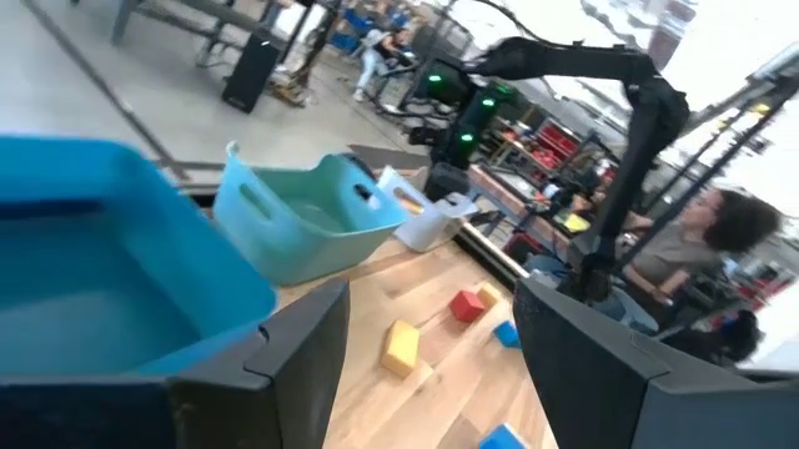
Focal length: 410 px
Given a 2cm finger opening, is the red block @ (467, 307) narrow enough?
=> No
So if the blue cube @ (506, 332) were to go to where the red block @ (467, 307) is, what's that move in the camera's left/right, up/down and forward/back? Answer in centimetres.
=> Left 5.8cm, up 4.0cm, back 2.7cm
